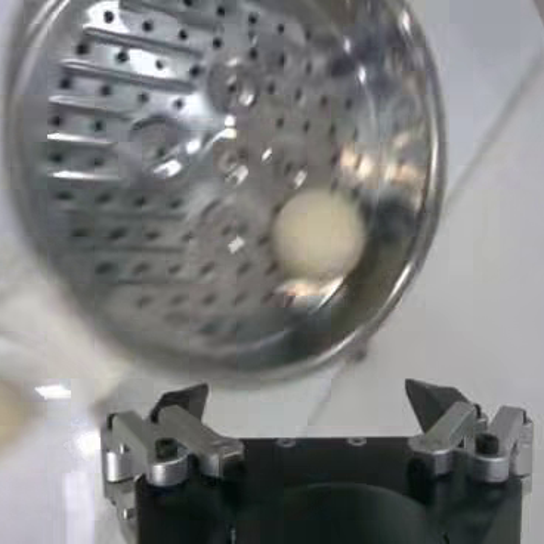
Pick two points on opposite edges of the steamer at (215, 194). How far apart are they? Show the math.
Physical size ≈ 28.6 cm
Edge pixels: (11, 194), (442, 194)
Size in pixels = 442 - 11 = 431 px
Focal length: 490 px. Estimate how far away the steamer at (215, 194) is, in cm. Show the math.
Distance from the camera = focal length * physical size / size in pixels = 490 * 28.6 / 431 = 32.5 cm
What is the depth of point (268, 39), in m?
0.340
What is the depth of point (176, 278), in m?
0.338
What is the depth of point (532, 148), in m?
0.708
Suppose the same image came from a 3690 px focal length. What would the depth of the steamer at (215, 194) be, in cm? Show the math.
Distance from the camera = focal length * physical size / size in pixels = 3690 * 28.6 / 431 = 244.9 cm
